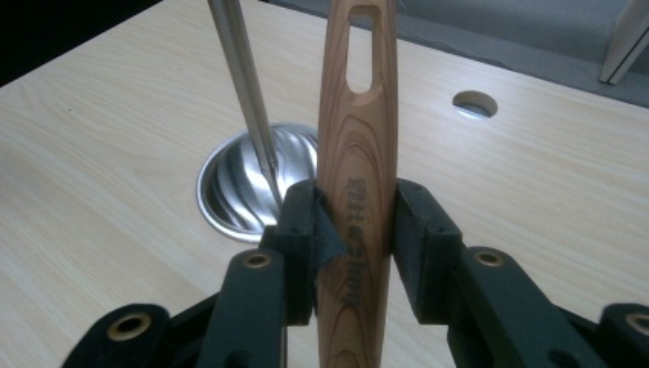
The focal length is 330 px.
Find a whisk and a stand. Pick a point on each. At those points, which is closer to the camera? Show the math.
Whisk: pixel (357, 154), depth: about 9.0 cm
Stand: pixel (248, 115), depth: about 27.2 cm
Depths: 9.0 < 27.2
Answer: whisk
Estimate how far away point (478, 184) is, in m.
0.315
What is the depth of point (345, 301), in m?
0.097
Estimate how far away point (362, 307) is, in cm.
9.8
